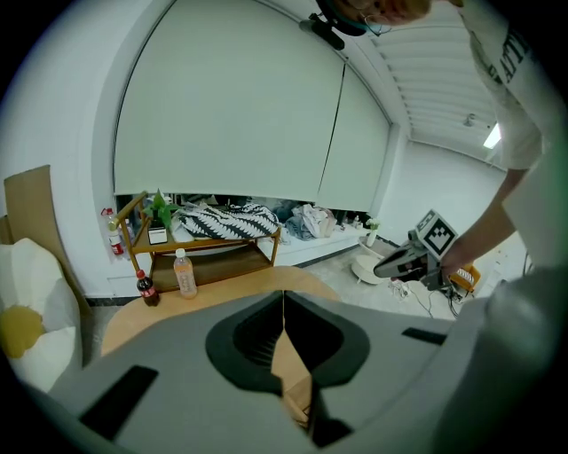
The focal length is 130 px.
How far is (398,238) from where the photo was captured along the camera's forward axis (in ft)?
9.254

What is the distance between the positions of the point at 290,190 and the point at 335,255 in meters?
1.309

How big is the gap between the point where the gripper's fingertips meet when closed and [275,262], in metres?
1.149

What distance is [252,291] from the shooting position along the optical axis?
570 mm

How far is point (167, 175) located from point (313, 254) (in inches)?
60.74

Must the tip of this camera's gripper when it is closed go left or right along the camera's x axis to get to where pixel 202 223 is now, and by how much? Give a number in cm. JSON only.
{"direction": "left", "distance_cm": 31.8}

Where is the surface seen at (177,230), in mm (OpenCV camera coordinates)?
(-456, 12, 495)

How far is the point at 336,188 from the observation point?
1605mm

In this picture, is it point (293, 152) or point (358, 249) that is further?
point (358, 249)

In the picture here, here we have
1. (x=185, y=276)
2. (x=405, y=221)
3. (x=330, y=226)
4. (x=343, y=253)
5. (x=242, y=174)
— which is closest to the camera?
(x=185, y=276)

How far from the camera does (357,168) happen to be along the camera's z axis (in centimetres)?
169.1

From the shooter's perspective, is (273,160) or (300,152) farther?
(300,152)

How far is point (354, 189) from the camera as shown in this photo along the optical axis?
73.10 inches

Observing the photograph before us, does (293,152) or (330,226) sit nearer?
(293,152)

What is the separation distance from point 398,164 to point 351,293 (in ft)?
9.425

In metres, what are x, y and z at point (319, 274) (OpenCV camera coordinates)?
(0.420, 0.558, 1.512)

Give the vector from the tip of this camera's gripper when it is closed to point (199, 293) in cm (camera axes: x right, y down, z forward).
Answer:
(-36.2, 22.8, 36.9)

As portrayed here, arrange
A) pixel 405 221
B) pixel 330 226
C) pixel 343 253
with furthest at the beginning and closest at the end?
pixel 405 221 > pixel 343 253 > pixel 330 226

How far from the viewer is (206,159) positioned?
2.418ft

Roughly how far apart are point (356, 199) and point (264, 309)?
7.623 ft

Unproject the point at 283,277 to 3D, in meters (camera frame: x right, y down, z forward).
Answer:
(0.001, 0.270, 0.702)

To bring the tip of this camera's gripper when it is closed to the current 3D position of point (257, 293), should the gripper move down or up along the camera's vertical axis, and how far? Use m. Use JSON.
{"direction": "down", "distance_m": 0.244}

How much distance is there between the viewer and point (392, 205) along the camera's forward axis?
284.3cm

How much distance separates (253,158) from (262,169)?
113mm

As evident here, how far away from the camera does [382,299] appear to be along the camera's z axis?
121.8 centimetres

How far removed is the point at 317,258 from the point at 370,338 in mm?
1685

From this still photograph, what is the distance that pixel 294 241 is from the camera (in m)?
1.287
